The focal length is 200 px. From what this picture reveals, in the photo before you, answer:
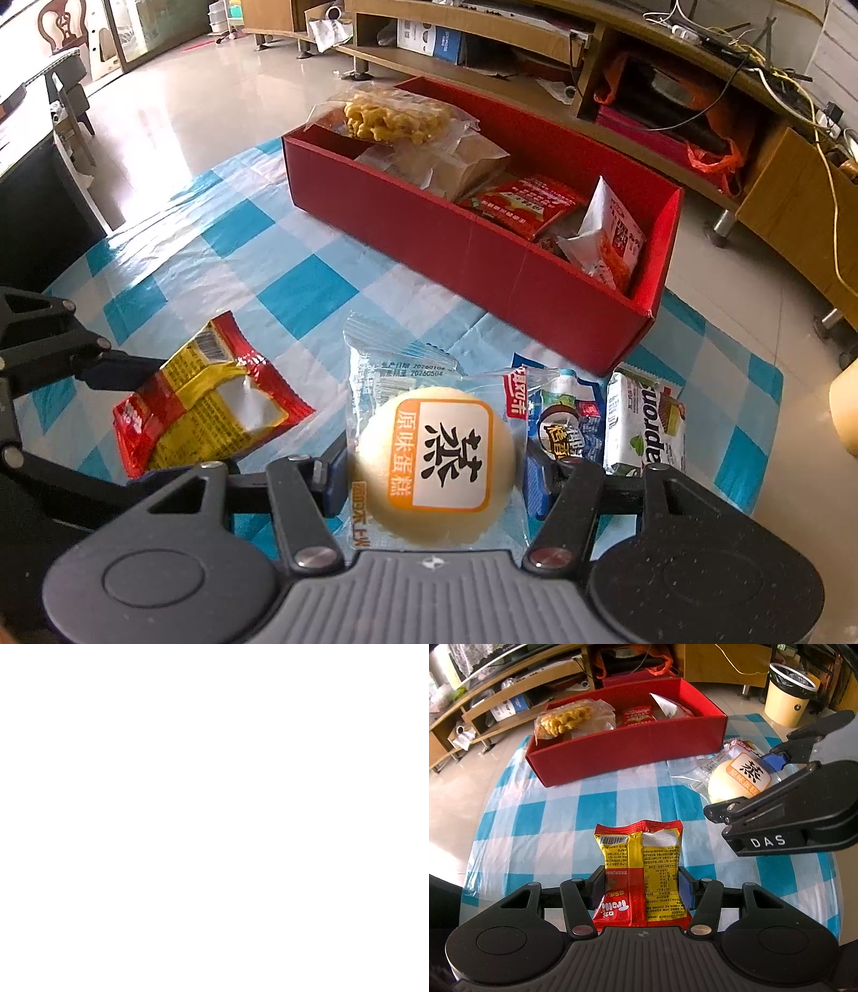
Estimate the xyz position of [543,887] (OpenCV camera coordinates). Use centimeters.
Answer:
(-12.0, 7.5, 21.3)

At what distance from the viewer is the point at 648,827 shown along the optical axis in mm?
163

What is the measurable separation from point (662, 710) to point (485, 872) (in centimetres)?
41.9

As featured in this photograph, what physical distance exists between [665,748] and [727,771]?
0.141 metres

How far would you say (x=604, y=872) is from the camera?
5.32 inches

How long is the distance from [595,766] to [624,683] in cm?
70.0

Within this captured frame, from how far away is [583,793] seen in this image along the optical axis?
0.271m

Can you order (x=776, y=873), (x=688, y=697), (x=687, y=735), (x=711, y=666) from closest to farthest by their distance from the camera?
(x=776, y=873) → (x=687, y=735) → (x=688, y=697) → (x=711, y=666)

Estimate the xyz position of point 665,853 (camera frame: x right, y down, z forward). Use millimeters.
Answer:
(17, 21, 146)

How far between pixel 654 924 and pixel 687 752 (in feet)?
0.785

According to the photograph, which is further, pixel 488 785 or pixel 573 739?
pixel 488 785

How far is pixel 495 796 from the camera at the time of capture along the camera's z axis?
0.296 m

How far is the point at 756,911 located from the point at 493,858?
31.8 cm

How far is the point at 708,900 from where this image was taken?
8.1cm

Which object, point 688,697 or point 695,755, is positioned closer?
point 695,755

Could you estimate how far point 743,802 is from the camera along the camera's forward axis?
0.117 metres

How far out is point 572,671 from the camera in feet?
1.895

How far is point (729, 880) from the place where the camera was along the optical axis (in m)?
0.204

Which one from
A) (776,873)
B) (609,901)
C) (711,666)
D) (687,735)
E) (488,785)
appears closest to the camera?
(609,901)

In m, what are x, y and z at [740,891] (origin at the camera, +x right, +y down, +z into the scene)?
(0.050, 0.034, 0.090)

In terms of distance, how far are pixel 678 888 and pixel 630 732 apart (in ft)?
0.629

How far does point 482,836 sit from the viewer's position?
0.256m

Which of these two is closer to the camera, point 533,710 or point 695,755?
point 695,755
